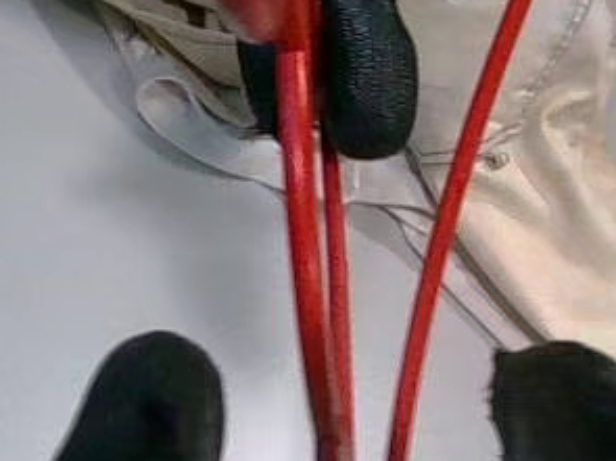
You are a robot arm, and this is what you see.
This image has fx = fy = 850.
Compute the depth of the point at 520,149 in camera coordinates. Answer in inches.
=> about 17.8 inches
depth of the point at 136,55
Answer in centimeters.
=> about 41.7 centimeters
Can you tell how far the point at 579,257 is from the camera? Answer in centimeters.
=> about 46.0 centimeters
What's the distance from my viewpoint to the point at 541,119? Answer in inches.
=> about 17.6 inches
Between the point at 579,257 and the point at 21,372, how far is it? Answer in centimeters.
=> about 30.4 centimeters
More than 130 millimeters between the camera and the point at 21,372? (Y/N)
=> Y
